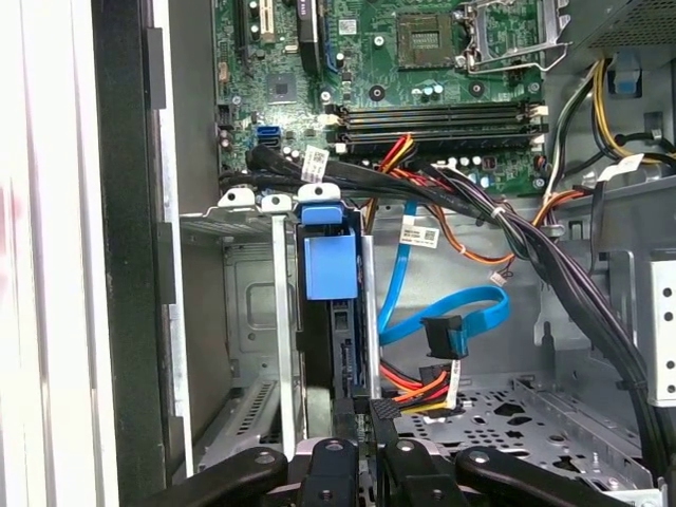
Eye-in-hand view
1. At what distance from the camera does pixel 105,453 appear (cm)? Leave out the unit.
33.4
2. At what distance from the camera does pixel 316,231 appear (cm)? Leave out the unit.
17.7
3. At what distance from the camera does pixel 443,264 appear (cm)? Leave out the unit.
33.1
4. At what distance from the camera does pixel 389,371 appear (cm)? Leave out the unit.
23.4
